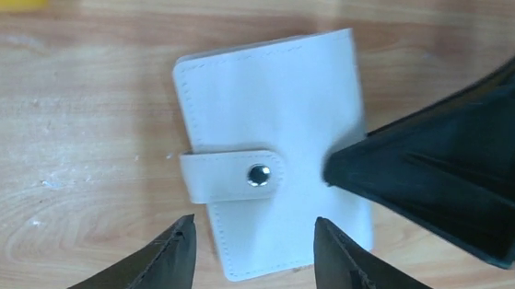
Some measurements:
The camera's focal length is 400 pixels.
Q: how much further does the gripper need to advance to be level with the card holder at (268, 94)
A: 5.5 cm
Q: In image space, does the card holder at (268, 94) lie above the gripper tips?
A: yes
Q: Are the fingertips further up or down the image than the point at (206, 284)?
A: up
